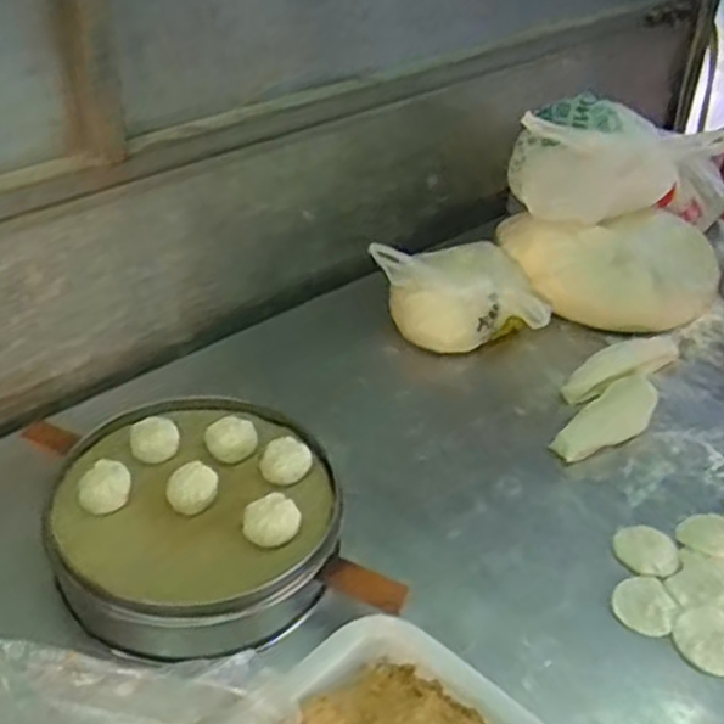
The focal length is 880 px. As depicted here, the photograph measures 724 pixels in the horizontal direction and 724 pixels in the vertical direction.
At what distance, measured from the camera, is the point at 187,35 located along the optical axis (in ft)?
2.878

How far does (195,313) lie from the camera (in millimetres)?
1032

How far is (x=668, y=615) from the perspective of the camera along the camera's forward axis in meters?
0.736

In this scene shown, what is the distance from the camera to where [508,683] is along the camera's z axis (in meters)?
0.681

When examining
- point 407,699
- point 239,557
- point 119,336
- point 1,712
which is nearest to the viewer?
point 1,712

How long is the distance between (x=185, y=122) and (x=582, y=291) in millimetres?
527

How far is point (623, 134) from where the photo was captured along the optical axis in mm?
1047

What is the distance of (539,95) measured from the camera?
4.285 ft

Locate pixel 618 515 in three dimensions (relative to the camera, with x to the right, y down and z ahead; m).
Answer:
(0.252, 0.151, 0.849)

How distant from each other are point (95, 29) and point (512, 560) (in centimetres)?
61.0

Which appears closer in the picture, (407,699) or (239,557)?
(407,699)

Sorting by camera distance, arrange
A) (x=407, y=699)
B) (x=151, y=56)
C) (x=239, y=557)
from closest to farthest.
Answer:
1. (x=407, y=699)
2. (x=239, y=557)
3. (x=151, y=56)

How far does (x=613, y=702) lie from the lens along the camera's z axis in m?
0.678

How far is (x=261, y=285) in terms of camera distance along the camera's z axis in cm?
108.4

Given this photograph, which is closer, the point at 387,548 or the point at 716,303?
the point at 387,548

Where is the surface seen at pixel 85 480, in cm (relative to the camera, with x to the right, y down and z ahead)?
(-22.8, 9.8, 73.2)

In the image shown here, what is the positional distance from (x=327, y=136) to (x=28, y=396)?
0.432 meters

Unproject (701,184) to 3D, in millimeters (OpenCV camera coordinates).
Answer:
(498, -260, 1268)

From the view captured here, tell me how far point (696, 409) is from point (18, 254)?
728 mm

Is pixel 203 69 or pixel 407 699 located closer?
pixel 407 699

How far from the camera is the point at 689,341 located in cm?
106.6

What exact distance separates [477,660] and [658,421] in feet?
1.243

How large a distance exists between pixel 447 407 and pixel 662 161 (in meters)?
0.414
